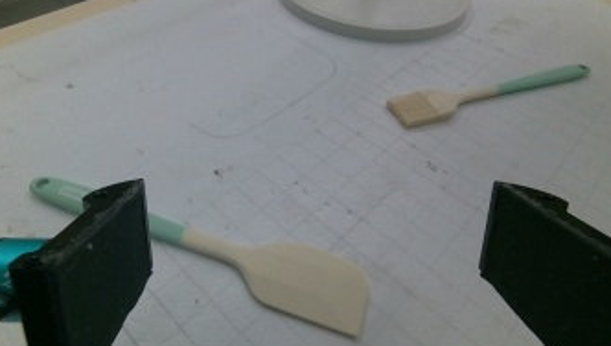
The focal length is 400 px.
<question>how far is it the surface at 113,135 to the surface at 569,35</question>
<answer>44.3 cm</answer>
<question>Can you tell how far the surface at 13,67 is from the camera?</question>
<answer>31.6 cm</answer>
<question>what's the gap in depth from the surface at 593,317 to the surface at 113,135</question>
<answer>20.4 cm</answer>
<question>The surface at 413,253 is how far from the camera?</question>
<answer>23.3 cm</answer>
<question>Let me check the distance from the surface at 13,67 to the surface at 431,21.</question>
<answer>37.9 cm</answer>
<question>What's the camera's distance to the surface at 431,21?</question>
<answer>39.8 cm</answer>
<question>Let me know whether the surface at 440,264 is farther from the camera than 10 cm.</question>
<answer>Yes</answer>
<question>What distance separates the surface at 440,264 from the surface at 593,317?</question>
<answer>16.4 cm</answer>
